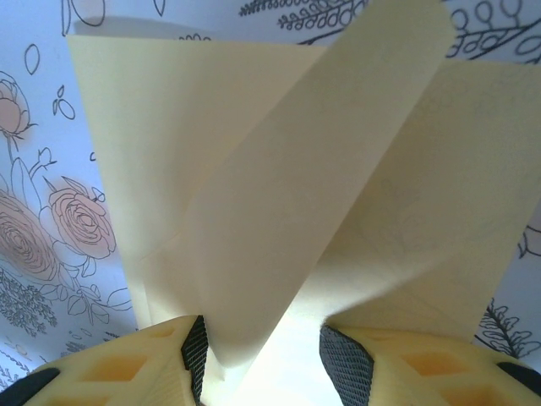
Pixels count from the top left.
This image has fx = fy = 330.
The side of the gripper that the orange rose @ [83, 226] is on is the left.
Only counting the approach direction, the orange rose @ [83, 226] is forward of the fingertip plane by 2.4 centimetres.
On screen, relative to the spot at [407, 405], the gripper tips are higher.
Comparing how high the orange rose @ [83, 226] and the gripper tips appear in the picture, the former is higher.
